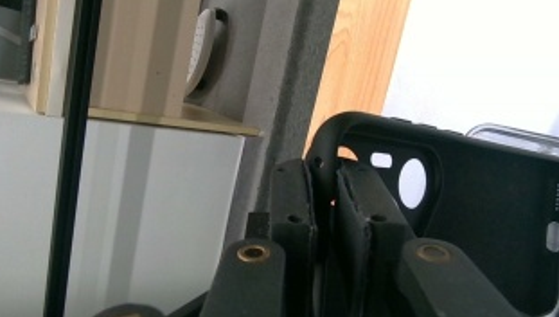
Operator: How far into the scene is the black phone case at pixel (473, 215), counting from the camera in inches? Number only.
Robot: 6.4
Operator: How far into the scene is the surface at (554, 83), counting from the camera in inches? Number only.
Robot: 8.2
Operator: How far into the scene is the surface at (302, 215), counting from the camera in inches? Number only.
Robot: 3.2
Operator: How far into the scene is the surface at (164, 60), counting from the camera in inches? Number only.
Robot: 48.6
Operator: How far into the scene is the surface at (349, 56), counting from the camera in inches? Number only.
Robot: 13.8
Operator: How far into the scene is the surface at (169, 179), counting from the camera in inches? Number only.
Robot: 51.6
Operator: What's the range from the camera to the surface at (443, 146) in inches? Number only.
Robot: 5.9
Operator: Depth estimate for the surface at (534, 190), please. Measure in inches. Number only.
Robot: 7.0
